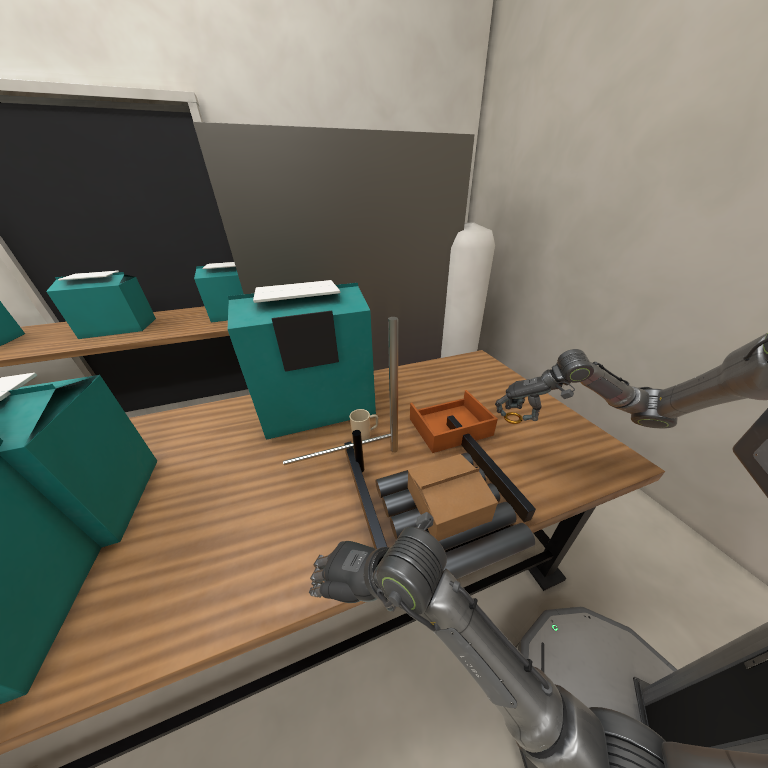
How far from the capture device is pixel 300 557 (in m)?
0.76

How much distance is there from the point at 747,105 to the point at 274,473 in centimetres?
241.0

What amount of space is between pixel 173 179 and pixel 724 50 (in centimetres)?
308.8

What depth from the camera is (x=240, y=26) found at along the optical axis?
179.2cm

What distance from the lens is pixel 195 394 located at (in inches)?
111.76

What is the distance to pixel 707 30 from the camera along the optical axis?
1202 mm

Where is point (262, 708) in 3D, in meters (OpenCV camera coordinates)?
(-0.470, 1.255, 1.069)

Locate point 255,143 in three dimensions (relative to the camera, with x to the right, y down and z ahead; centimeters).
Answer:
(-67.8, -126.9, 145.8)

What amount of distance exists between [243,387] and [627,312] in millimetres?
3298

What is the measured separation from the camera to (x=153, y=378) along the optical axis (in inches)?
103.68

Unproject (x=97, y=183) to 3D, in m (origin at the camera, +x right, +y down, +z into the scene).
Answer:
(-1.968, -1.377, 1.898)

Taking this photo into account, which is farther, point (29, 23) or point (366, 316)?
point (29, 23)

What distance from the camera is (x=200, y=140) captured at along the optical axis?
54.66 inches

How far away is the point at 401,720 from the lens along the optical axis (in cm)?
103.5

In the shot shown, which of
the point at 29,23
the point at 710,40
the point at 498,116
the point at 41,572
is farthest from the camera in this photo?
the point at 498,116

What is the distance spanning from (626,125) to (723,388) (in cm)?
179.7

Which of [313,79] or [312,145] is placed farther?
[313,79]

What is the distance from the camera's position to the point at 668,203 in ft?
4.68

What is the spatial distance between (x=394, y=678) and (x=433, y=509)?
3.235ft

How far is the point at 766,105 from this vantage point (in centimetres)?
110.1

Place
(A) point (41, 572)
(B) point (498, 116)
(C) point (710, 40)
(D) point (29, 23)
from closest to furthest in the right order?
(A) point (41, 572), (C) point (710, 40), (D) point (29, 23), (B) point (498, 116)

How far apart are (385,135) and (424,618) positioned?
7.098 feet

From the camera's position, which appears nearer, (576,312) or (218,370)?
(576,312)
